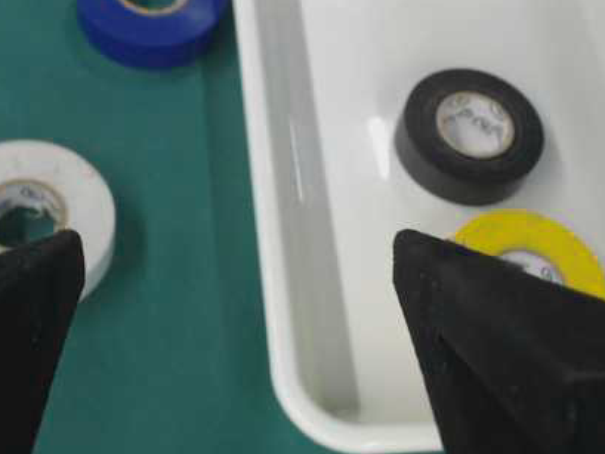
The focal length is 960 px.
(1) Can you tell how far pixel (552, 212) is from the camera?
Solution: Roughly 45.2 centimetres
(2) Can you tell how far pixel (11, 11) is from the camera?
Solution: Roughly 45.6 centimetres
(3) Can you tell how far pixel (472, 397) is from the camera?
Solution: Roughly 12.9 centimetres
(4) Can you tell how far pixel (3, 71) is from the camera?
Solution: Roughly 43.9 centimetres
(5) Can you tell how far pixel (204, 12) is from the camera?
Solution: Roughly 45.8 centimetres
(6) Can you tell how far pixel (525, 141) is from the camera?
Solution: Roughly 44.3 centimetres
(7) Please report the distance between the lens and pixel (265, 408).
Solution: Roughly 38.2 centimetres
